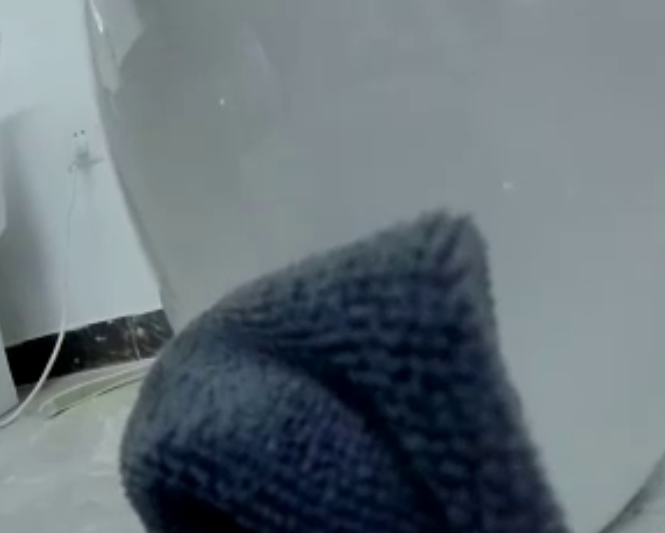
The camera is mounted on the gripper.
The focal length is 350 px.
- 3D dist the surface at <77, 266> to the surface at <108, 199>: 14.5 cm
- distance between the surface at <91, 473> and the surface at <61, 531>: 7.5 cm
- nearest to cam (the surface at <47, 317>|the surface at <61, 531>): the surface at <61, 531>
- viewer distance to the surface at <108, 199>: 62.5 cm
- the surface at <56, 301> distance to camera: 62.5 cm
- measured depth of the surface at <91, 473>: 24.9 cm
